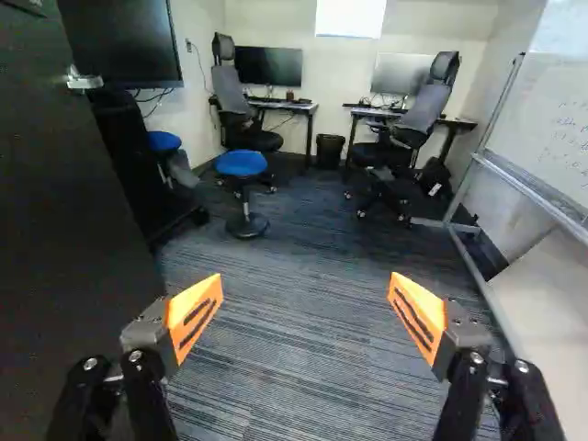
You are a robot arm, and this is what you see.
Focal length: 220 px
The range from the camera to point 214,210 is 6 feet.
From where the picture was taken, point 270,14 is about 8 feet away.
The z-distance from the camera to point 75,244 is 2 feet.
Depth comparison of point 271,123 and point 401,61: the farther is point 271,123.
